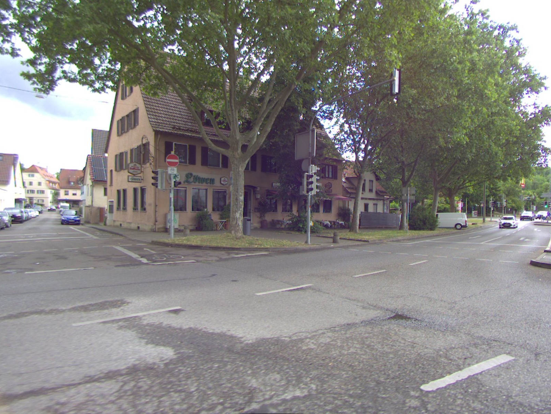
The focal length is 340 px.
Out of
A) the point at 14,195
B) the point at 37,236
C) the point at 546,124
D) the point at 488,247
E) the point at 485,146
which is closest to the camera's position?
the point at 488,247

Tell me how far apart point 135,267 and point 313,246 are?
7.75 metres

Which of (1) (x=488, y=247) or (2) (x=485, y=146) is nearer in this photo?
(1) (x=488, y=247)

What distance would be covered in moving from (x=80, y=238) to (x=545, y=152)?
38.9 meters

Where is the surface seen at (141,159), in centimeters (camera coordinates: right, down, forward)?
(-968, -329, 2435)

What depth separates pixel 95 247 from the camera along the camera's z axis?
13.3 meters

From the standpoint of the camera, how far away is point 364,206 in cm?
3908

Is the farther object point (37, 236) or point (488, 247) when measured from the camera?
point (37, 236)

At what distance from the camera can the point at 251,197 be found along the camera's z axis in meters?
27.6

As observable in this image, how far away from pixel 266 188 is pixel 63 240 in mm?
16088

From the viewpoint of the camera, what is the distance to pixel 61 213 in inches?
1362

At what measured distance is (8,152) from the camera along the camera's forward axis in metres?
57.6

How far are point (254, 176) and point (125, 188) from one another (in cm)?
1016

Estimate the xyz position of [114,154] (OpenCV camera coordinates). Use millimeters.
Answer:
(-13798, -4342, 28985)

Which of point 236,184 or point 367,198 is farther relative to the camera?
point 367,198

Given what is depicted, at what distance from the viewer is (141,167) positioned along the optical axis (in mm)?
23909

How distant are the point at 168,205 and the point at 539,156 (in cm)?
3401

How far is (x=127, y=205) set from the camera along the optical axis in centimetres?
2631

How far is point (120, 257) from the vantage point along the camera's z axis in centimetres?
1081

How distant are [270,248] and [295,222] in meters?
11.2

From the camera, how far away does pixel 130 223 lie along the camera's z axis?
25.7 metres

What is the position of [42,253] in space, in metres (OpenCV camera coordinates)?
(-7.89, 1.51, 11.42)

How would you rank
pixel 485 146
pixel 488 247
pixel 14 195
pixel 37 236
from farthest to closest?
pixel 14 195 > pixel 485 146 > pixel 37 236 > pixel 488 247
